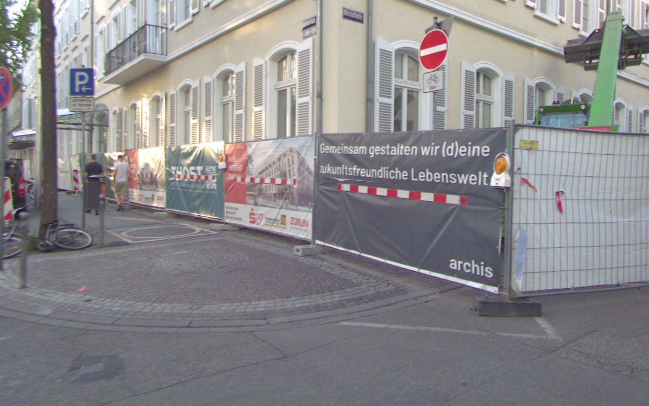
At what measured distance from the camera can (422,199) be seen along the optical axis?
19.5 ft

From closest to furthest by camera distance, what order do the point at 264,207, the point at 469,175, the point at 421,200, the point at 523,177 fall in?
the point at 523,177 < the point at 469,175 < the point at 421,200 < the point at 264,207

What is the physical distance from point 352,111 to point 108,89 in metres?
16.1

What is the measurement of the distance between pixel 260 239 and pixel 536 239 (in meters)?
5.26

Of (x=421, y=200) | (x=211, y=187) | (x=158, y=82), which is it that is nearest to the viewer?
(x=421, y=200)

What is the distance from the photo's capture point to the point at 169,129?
14607 millimetres

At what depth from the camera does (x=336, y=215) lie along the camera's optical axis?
732 centimetres

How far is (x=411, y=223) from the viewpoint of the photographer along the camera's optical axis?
20.1 feet

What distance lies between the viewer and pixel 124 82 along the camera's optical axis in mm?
18480

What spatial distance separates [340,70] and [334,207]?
8.28 feet

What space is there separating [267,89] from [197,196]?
3.46 metres

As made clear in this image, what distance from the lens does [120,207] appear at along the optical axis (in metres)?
14.7

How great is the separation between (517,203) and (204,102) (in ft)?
31.4

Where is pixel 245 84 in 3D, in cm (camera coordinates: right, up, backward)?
(-189, 271, -1069)

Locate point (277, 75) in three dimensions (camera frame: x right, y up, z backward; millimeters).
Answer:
(-1052, 2753, -10061)

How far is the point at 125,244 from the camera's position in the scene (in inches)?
341

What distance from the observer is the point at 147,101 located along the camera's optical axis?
53.1 feet

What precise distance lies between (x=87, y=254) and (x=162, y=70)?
913 centimetres

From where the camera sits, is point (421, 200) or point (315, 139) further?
point (315, 139)

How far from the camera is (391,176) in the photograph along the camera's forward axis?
635 cm

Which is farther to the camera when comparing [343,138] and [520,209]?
[343,138]

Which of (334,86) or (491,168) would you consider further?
(334,86)

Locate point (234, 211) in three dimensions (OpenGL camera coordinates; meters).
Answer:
(-2.00, -0.19, -10.18)
